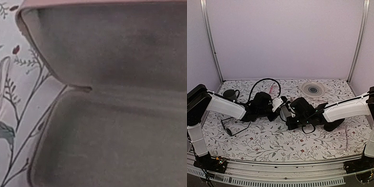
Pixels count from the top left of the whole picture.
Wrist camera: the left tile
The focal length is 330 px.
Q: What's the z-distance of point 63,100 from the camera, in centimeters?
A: Its depth is about 19.9 cm.
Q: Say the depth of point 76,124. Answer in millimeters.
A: The camera is 196 mm from point 76,124.
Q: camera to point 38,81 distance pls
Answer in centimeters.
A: Maybe 23.4 cm.
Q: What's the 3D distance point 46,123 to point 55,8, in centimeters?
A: The distance is about 7.6 cm.
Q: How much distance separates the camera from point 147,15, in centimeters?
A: Roughly 14.1 cm.
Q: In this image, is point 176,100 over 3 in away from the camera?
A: yes
